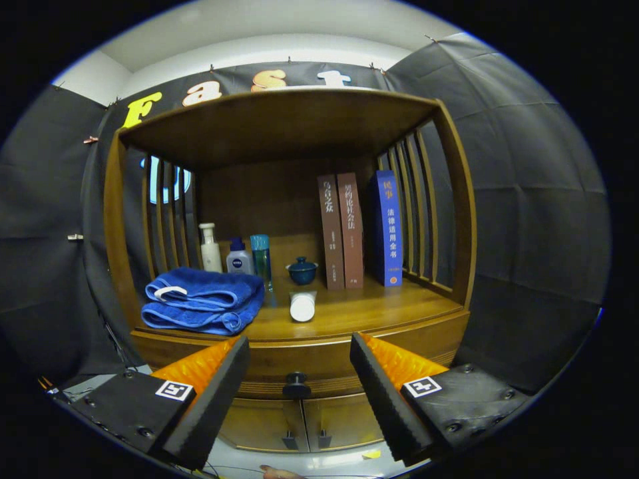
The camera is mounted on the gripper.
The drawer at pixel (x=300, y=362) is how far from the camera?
23.7 cm.
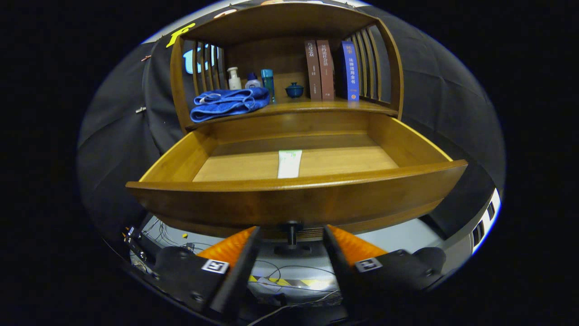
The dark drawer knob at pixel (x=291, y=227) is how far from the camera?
12.6 cm.
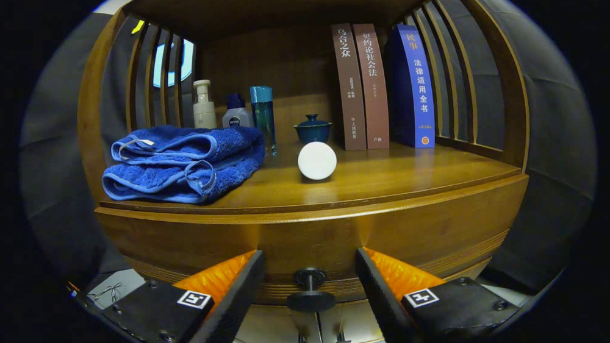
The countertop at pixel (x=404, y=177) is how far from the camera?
17.5 cm.
